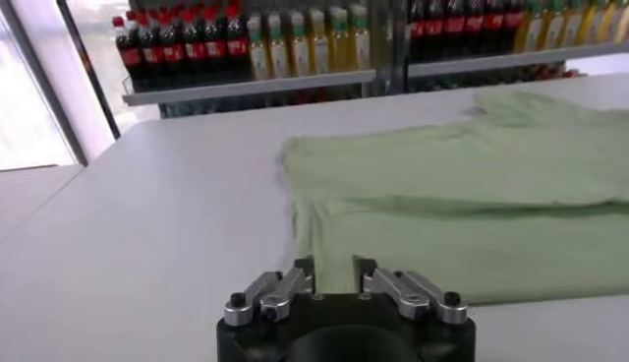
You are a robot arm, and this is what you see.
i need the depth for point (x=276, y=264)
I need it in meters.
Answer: roughly 0.300 m
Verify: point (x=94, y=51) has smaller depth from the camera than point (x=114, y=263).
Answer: no
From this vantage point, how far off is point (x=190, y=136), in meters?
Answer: roughly 0.576 m
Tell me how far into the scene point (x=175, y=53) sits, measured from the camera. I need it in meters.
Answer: roughly 1.082 m
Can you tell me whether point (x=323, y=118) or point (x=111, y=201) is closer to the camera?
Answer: point (x=111, y=201)
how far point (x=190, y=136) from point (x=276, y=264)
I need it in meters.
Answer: roughly 0.370 m
